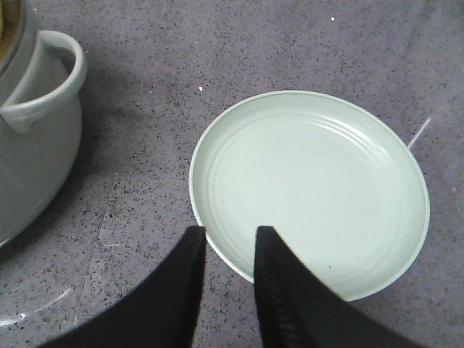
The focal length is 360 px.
- Approach-axis distance from fingertips to the pale green plate, please.
1. 109 centimetres
2. 21 centimetres
3. 36 centimetres
4. 63 centimetres
- 2.
- Please report the left/right offset of the pale green plate from the gripper.
1. left: 6 centimetres
2. right: 6 centimetres
- 2.
